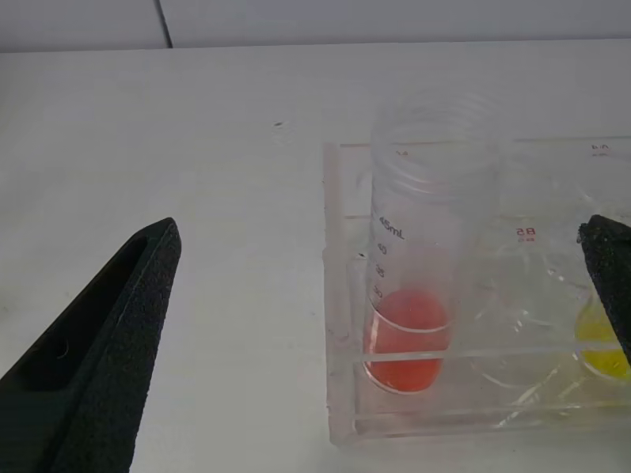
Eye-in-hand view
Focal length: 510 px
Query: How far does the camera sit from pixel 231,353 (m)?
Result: 0.216
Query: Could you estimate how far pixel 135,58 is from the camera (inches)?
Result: 13.5
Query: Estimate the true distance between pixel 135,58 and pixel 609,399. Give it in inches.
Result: 13.0
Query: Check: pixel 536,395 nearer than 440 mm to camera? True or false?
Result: True
